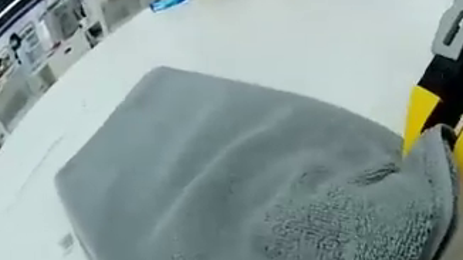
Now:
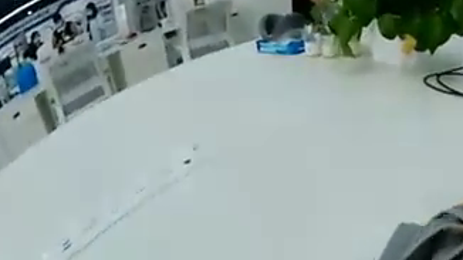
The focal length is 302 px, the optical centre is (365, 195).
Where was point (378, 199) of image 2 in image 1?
[194, 68]
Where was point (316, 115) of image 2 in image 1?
[176, 36]
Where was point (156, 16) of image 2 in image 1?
[76, 19]
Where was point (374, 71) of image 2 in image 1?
out of view
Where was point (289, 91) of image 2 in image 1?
[164, 29]
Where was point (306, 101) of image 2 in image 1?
[173, 30]
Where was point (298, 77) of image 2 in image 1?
[176, 16]
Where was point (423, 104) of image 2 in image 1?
out of view
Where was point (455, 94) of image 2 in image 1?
out of view
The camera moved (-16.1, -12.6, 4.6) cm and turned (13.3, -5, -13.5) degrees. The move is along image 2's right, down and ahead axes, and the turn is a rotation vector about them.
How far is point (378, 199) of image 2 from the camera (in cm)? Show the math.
Match in image 1: (194, 68)
Lens distortion: too large to triangulate
Estimated depth ≈ 30.7 cm
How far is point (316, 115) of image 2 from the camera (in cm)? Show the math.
Match in image 1: (176, 36)
Lens distortion: too large to triangulate
Estimated depth ≈ 45.1 cm
